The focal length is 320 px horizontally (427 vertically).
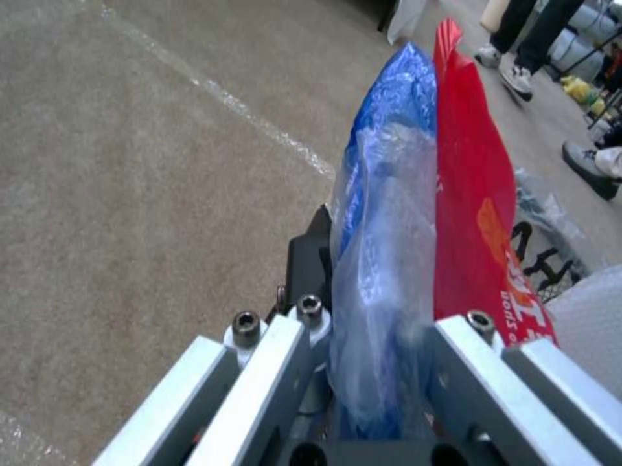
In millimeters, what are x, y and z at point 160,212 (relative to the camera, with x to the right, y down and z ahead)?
(-244, -24, 508)

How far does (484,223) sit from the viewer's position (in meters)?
0.104

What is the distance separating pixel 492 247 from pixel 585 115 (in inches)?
120.51

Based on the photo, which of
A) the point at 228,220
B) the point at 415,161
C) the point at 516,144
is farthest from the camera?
the point at 516,144

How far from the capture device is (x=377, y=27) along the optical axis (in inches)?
59.04

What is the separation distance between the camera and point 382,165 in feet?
0.320

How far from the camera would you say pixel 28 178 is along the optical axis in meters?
0.454

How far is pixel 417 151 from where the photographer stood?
0.318ft

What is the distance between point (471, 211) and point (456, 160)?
1.4 cm

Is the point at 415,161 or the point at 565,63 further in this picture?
the point at 565,63

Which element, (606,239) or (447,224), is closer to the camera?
(447,224)

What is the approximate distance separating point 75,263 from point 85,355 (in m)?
0.104

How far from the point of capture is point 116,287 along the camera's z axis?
42.1 centimetres

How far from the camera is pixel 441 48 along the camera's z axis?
98mm

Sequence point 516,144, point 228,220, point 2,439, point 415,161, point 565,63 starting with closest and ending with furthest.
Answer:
1. point 415,161
2. point 2,439
3. point 228,220
4. point 516,144
5. point 565,63

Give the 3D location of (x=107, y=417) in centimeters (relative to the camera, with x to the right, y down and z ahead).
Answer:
(-22.6, 15.4, 34.7)

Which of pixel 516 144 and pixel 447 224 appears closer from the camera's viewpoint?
pixel 447 224

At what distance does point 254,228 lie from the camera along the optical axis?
0.566 m

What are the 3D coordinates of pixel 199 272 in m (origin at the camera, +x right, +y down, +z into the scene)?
(-0.169, 0.045, 0.481)

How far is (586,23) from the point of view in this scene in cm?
291.9

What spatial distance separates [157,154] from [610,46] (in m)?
4.101

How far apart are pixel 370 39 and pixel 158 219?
117.5cm

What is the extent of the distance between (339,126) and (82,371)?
0.707 meters
